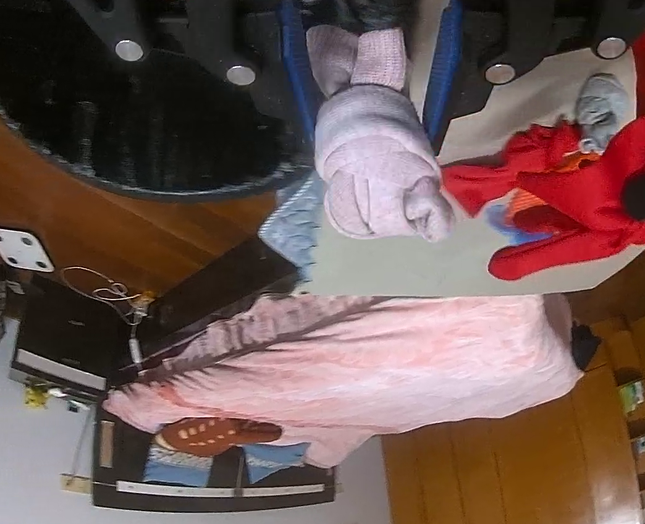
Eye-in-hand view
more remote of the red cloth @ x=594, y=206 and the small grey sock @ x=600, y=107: the small grey sock
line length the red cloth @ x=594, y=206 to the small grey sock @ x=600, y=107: 19.0 centimeters
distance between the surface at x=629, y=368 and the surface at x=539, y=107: 336.2 centimeters
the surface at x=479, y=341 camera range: 77.8 centimeters
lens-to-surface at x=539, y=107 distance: 27.4 centimeters
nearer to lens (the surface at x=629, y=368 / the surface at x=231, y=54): the surface at x=231, y=54
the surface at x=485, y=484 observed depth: 268.9 centimeters
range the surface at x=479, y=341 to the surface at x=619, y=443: 263.7 centimeters
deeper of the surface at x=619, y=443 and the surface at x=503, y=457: the surface at x=503, y=457
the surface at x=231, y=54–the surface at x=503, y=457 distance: 350.2 centimeters
